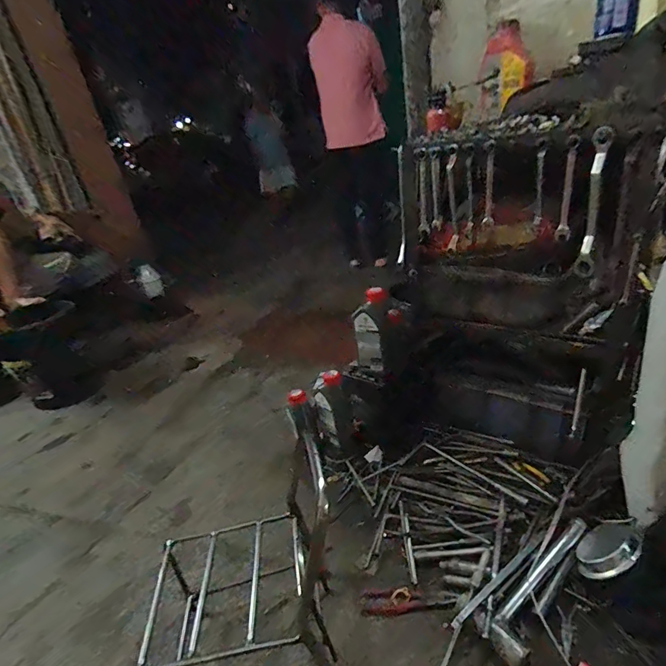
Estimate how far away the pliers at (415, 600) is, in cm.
82.4
